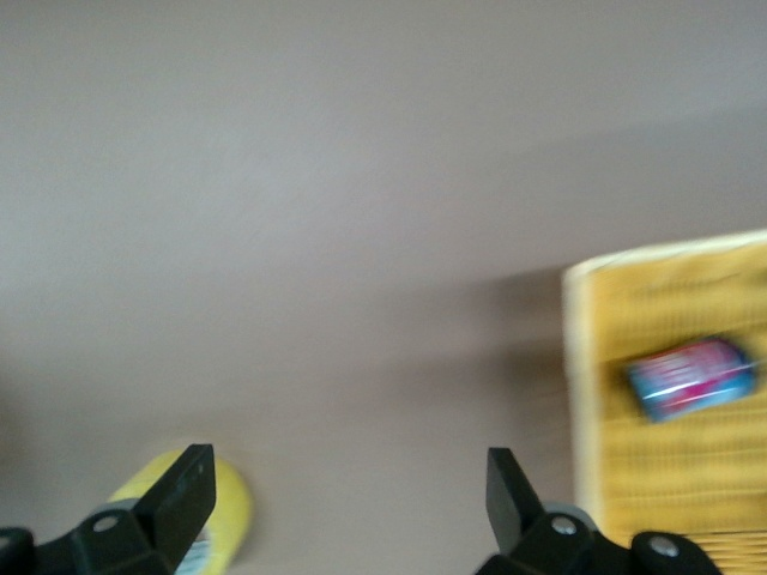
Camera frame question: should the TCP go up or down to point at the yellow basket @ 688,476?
Down.
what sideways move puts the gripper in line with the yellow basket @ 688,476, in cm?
26.1 centimeters right.
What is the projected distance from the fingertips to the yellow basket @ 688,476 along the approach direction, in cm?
20.0 centimeters.
